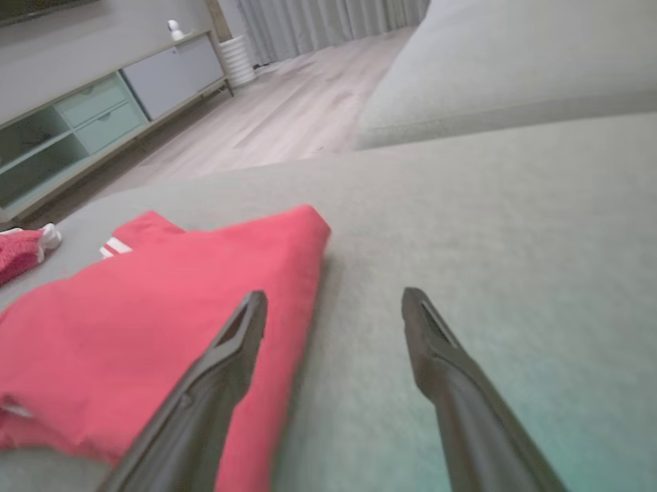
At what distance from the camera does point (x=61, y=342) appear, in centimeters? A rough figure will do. 17
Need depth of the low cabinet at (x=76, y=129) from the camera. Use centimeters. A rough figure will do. 178
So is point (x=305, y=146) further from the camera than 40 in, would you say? Yep.
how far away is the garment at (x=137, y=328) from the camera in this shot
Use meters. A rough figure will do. 0.16
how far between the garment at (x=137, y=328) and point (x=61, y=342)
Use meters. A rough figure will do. 0.05
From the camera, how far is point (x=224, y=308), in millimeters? 151
